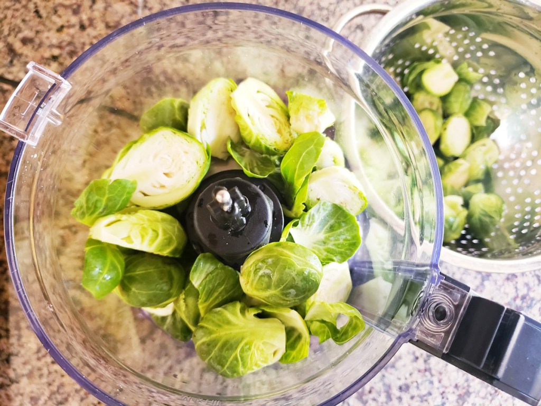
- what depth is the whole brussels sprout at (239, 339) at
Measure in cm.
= 26.9
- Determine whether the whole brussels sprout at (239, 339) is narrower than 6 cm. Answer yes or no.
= yes
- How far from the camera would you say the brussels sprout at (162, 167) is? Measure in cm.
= 28.0
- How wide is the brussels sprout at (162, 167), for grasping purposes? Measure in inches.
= 1.3
